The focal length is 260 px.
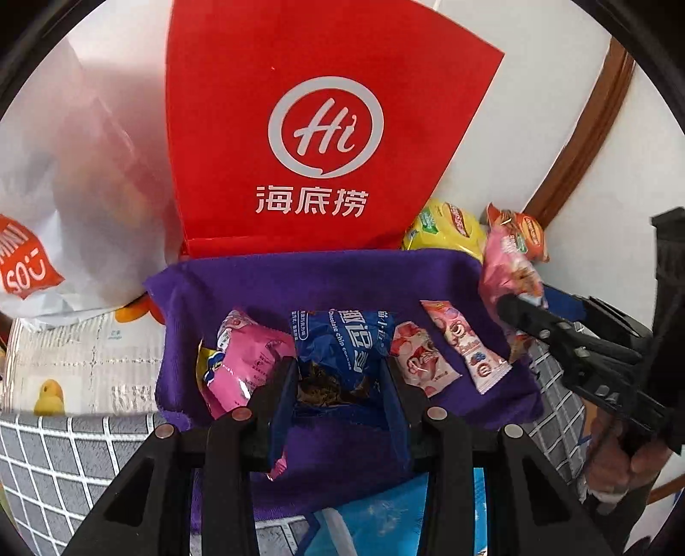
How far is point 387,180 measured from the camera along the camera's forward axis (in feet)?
0.677

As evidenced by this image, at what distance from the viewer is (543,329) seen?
0.115 m

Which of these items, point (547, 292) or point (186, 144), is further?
point (547, 292)

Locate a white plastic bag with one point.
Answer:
[64, 193]

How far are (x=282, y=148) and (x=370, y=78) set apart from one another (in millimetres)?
80

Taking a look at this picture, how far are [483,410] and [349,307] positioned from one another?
0.553 feet

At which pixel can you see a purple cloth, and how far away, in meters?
[326,274], 0.256 meters

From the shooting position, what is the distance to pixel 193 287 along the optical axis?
0.198 m

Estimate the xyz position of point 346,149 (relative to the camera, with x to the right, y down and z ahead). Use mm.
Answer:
(7, -111, 175)

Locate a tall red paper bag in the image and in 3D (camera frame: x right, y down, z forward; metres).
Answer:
[321,128], at (-0.011, -0.118, 0.157)

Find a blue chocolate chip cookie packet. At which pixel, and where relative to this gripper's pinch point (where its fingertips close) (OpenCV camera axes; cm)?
(338, 342), offset (0.1, -1.6, -2.1)

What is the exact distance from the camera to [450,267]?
0.996 ft

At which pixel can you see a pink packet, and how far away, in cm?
(248, 359), 14.1 cm

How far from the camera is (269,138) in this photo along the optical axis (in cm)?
15.4

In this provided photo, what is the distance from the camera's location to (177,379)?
148 millimetres

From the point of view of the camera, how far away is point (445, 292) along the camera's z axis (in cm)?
30.1

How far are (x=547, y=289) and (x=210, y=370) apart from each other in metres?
0.246

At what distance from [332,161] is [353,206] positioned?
0.050m

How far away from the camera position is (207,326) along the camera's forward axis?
0.198 m

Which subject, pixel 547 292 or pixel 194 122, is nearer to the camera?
pixel 194 122

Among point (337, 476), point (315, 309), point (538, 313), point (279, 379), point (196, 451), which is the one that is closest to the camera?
point (196, 451)

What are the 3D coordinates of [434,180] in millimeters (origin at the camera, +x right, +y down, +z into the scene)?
(89, -107, 214)
